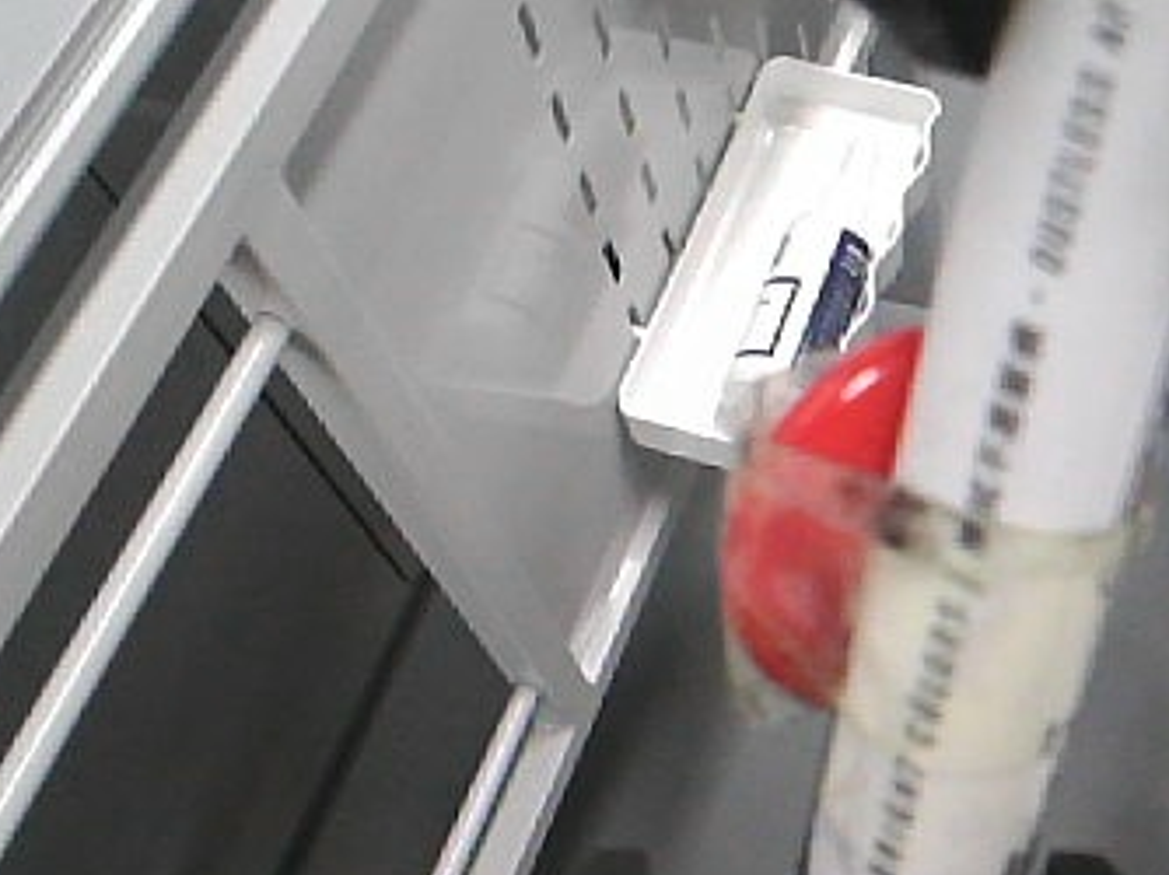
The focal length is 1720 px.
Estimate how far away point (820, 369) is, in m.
0.096
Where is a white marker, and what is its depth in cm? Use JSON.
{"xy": [1093, 173], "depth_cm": 7.9}
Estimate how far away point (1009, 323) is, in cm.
8.4
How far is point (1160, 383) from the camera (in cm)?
8.9
